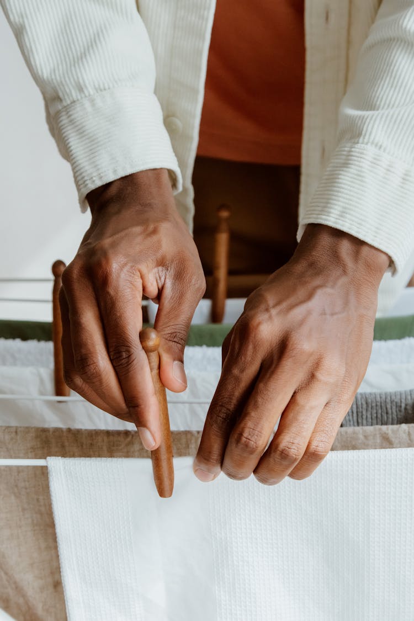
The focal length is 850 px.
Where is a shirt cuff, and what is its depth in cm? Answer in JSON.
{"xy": [113, 138], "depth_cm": 61.2}
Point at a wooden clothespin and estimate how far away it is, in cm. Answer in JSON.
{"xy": [165, 441], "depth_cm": 53.0}
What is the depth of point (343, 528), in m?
0.57
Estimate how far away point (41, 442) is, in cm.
59.4
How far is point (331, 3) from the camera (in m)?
0.69
